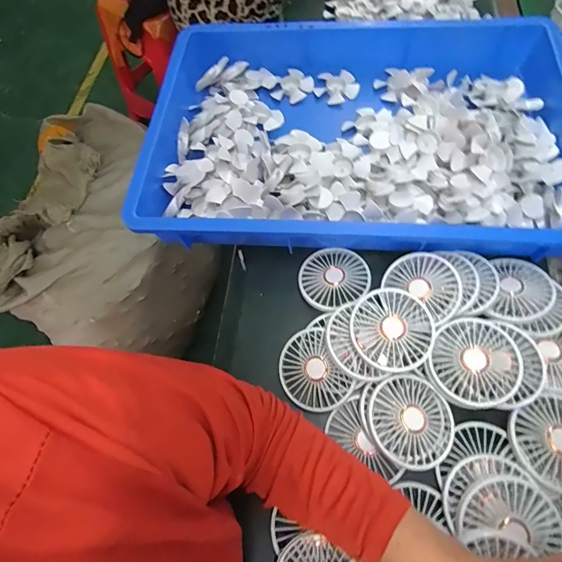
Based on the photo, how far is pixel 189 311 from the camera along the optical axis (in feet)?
3.599

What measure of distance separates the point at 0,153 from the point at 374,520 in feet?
6.209

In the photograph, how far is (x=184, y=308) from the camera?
1.088m

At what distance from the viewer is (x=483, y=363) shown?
39.0 centimetres

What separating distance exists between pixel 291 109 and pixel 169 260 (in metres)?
0.549

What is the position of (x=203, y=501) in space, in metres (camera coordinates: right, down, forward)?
(-0.049, 0.138, 0.257)

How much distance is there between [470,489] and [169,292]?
84.7 centimetres

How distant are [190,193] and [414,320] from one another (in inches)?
13.05

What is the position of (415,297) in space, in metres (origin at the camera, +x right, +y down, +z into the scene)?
(0.149, 0.017, 0.424)

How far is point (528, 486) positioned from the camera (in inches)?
14.02

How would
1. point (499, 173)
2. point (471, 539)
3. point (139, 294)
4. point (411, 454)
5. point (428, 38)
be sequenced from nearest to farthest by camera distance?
point (471, 539)
point (411, 454)
point (499, 173)
point (428, 38)
point (139, 294)

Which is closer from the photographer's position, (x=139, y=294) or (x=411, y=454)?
(x=411, y=454)

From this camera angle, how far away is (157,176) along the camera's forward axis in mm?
543

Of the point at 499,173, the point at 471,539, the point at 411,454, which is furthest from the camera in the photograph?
the point at 499,173

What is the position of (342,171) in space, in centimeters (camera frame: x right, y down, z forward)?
(8.6, -15.4, 52.5)

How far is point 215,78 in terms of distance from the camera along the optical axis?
0.613 metres

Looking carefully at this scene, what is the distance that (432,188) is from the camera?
0.485m

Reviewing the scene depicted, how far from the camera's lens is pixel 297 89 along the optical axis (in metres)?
0.611

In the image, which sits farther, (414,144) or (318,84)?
(318,84)

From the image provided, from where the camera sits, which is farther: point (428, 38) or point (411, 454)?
point (428, 38)

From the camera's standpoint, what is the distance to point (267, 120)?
57.7 cm

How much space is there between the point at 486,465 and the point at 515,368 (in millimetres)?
98

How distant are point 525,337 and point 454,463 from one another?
15.0 centimetres
